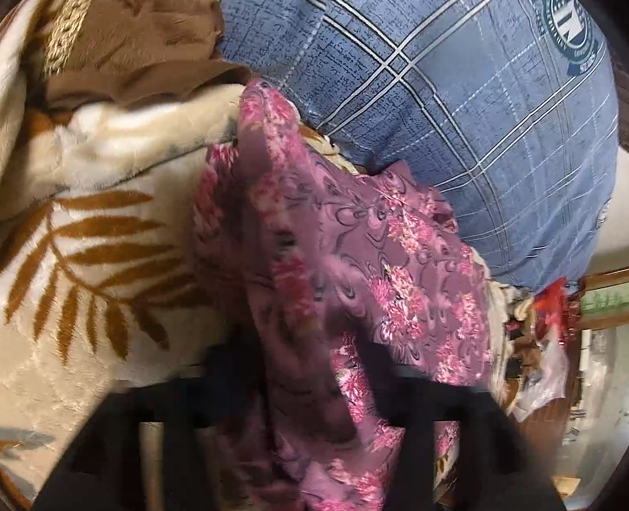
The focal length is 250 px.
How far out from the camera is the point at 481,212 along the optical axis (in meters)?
0.26

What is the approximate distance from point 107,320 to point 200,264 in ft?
0.18

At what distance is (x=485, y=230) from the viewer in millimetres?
292

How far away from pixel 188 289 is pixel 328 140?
150mm

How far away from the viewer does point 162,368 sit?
0.09m

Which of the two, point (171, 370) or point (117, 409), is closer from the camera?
point (117, 409)

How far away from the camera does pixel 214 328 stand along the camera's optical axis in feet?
0.37

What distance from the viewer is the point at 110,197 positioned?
0.09 metres

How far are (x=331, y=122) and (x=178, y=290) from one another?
14.9 cm

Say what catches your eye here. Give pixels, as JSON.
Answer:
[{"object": "brown cloth", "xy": [139, 51]}]

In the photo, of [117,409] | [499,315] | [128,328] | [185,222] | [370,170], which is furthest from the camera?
[499,315]

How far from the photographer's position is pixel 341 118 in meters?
0.16

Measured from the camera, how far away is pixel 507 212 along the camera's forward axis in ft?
0.83

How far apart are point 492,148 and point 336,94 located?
0.15 metres

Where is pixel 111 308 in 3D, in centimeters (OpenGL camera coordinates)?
(-9.1, -2.4, -8.4)

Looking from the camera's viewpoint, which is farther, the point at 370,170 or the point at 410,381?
the point at 370,170

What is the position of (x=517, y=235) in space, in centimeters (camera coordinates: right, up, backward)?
(32.6, 3.3, -30.5)

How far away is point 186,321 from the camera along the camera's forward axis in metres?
0.11
